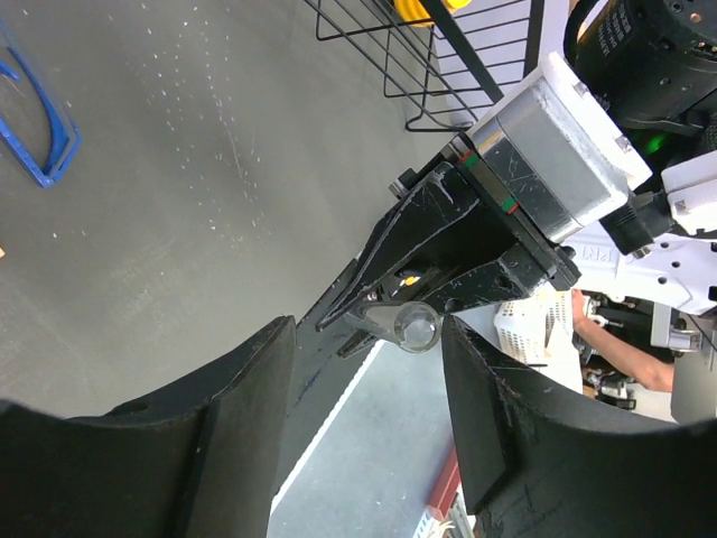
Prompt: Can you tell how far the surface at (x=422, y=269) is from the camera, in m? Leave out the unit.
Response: 0.218

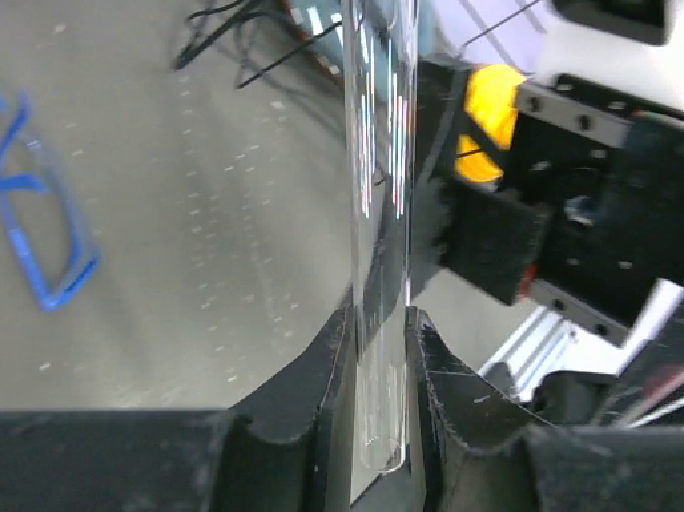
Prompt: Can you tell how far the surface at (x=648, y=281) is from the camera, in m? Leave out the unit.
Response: 0.178

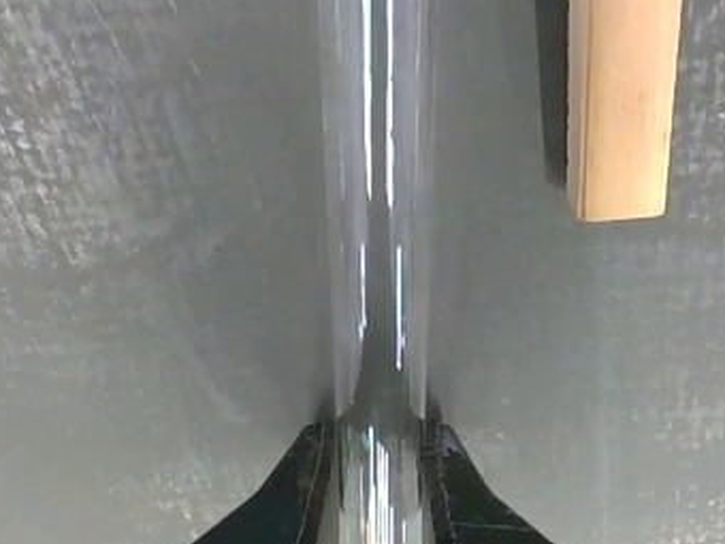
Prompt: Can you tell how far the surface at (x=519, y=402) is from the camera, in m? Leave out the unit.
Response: 0.145

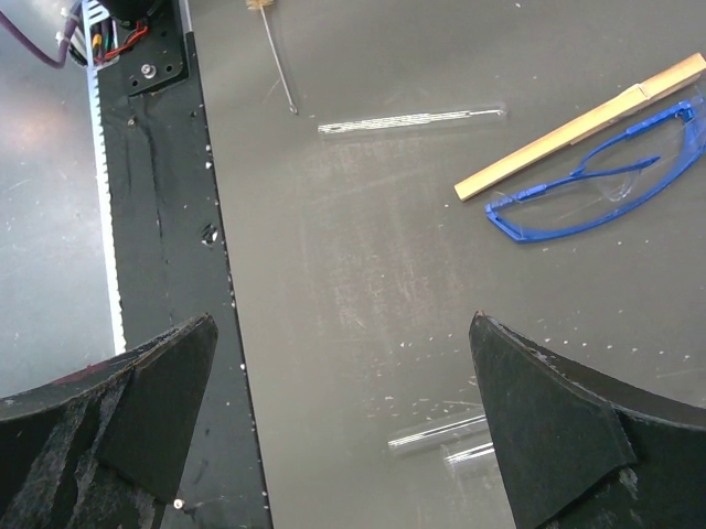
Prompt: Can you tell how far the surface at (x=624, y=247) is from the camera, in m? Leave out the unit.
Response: 0.295

